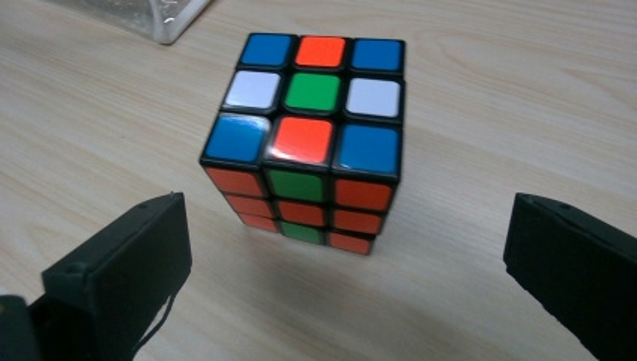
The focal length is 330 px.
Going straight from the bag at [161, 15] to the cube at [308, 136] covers 18.8 cm.
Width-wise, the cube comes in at 5.5 cm.
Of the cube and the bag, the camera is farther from the bag.
